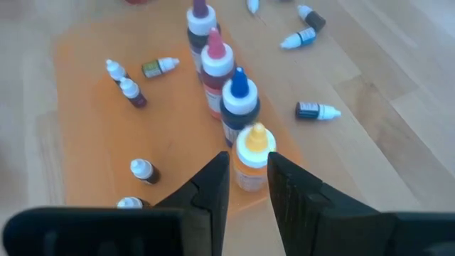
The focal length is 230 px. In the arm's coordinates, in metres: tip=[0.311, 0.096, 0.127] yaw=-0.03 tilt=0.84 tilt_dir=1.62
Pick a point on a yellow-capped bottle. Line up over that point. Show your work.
Yellow-capped bottle: at (254, 144)
Going straight down, the gripper lands at: (250, 208)
Error right in the picture ≈ 0.004 m
Error up in the picture ≈ 0.027 m
Picture right, in the arm's axes = (cos(yaw), sin(yaw)) = (cos(-0.03), sin(-0.03)) = (1.000, -0.030)
Picture up, in the arm's axes = (-sin(yaw), cos(yaw)) = (0.030, 1.000)
Move = error right · picture right + error up · picture up = 0.004 · (1.000, -0.030) + 0.027 · (0.030, 1.000) = (0.005, 0.027) m
Goal = tip + move = (0.311, 0.096) + (0.005, 0.027) = (0.316, 0.123) m
Distance to move = √(0.005² + 0.027²) = 0.027 m
Already lined up (within 0.02 m)? 0.027 ≥ 0.02, so no
